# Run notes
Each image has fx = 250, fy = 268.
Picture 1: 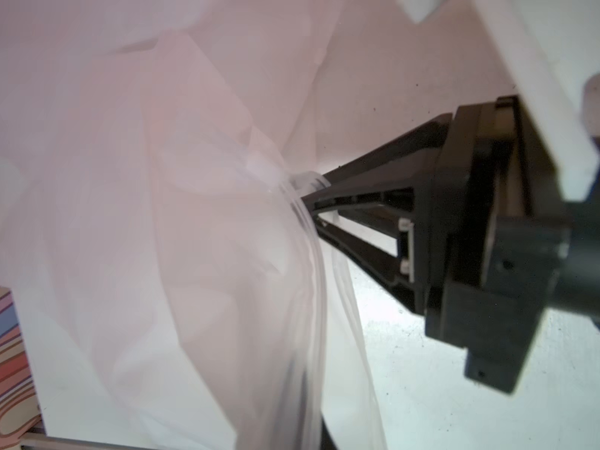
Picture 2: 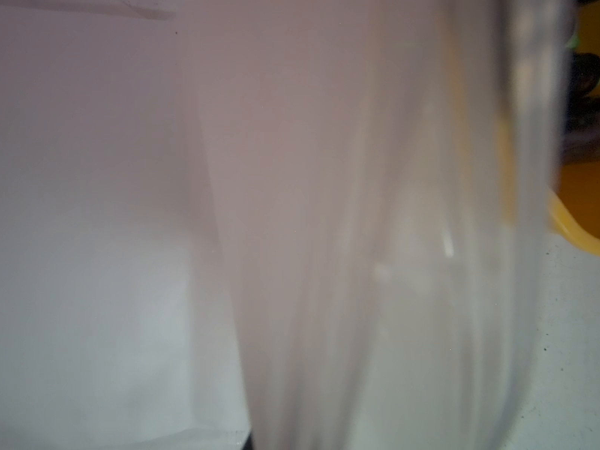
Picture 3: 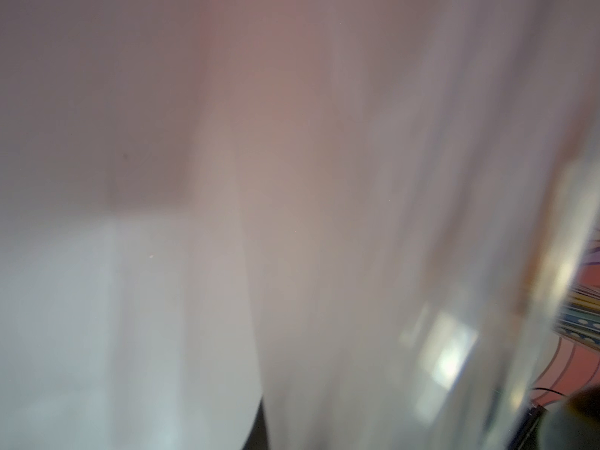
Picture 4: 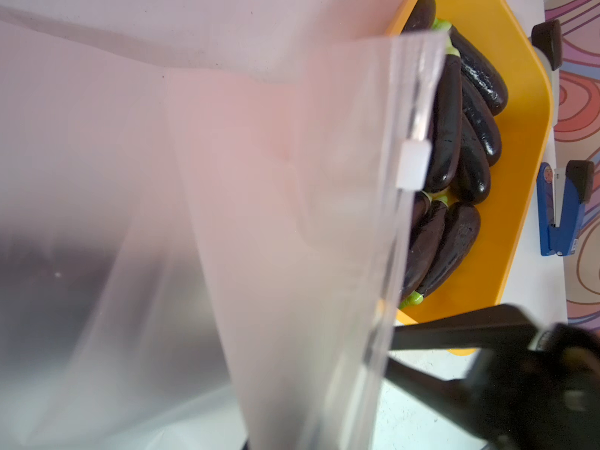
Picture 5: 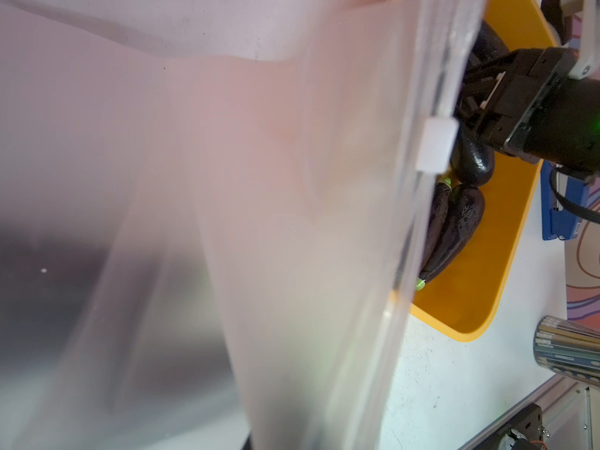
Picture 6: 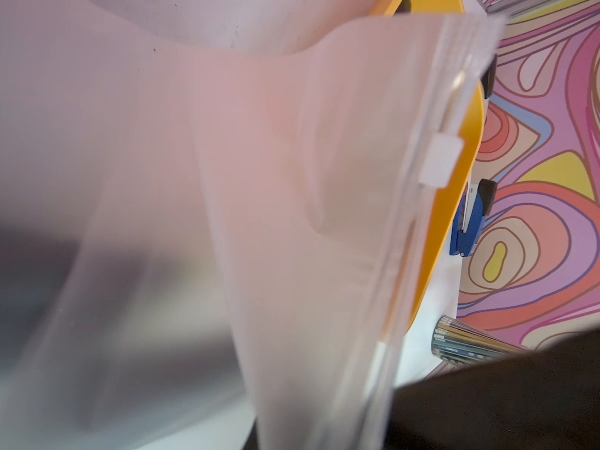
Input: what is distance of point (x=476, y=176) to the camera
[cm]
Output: 63.9 centimetres.
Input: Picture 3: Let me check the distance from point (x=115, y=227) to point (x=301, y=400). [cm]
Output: 10.4 centimetres.
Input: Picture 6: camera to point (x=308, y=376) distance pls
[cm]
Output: 7.4 centimetres.
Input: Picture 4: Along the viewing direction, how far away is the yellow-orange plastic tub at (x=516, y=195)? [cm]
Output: 31.8 centimetres.
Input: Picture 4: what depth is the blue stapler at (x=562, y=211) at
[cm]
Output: 44.6 centimetres.
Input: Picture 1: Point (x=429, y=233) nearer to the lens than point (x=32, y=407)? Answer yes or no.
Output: Yes.
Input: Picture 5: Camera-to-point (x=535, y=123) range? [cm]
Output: 20.8 centimetres.
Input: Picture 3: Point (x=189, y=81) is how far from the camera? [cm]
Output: 11.0 centimetres.
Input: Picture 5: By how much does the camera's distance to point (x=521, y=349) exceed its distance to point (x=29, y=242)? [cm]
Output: 28.6 centimetres.
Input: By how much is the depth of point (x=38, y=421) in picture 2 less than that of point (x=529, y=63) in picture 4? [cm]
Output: 17.0 centimetres.
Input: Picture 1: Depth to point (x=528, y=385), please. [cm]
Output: 23.1 centimetres.
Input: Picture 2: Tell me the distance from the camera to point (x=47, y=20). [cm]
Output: 14.0 centimetres.
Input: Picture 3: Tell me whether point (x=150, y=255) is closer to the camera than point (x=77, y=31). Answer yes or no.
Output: No.
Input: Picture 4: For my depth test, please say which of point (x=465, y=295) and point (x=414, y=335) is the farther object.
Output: Point (x=465, y=295).
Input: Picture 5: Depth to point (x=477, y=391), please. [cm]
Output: 38.1 centimetres.
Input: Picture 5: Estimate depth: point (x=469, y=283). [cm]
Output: 28.7 centimetres.
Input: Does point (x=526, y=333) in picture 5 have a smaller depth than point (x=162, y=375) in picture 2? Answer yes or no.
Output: No.
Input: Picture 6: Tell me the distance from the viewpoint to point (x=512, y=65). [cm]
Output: 58.1 centimetres.
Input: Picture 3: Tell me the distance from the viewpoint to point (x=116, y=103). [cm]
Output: 9.9 centimetres.
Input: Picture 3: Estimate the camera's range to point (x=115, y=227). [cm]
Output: 11.1 centimetres.
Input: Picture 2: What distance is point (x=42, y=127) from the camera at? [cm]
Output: 14.4 centimetres.
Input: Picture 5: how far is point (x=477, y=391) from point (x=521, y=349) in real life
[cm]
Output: 12.0 centimetres.
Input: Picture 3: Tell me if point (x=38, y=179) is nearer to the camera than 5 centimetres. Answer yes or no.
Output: No.
